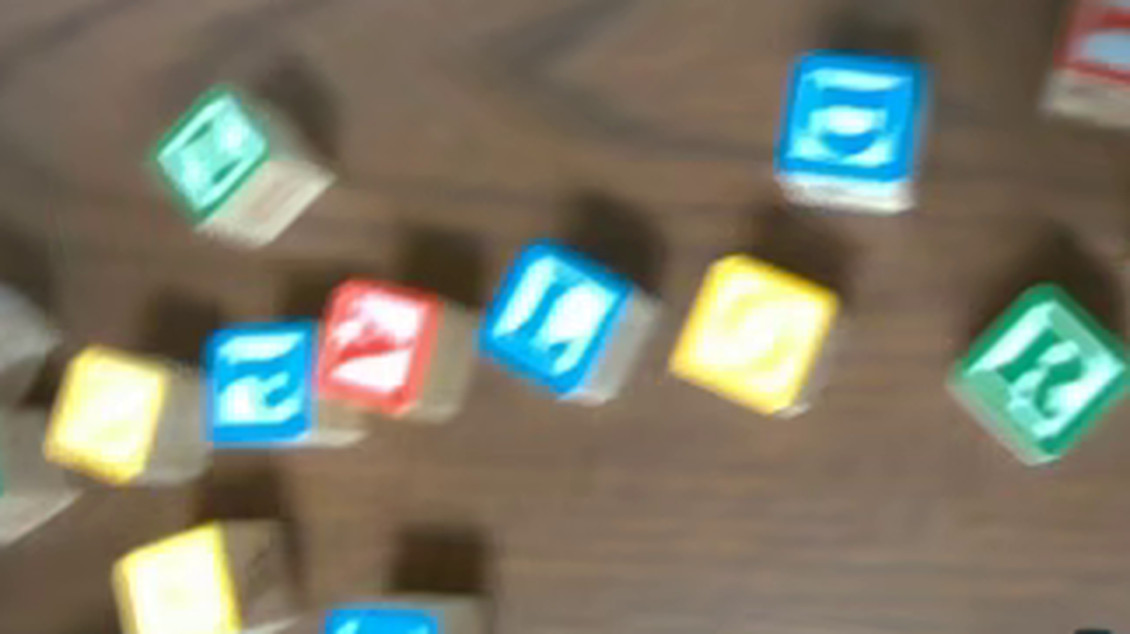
**If the image were mirrored left-to-right, which side would the green cube near (1040, 380) be on relative to the yellow cube near (760, 324), right or left?**
Left.

**If a robot asked for the rightmost of the green cube near (1040, 380) and the yellow cube near (760, 324) picked the green cube near (1040, 380), did it make a mistake?**
No.

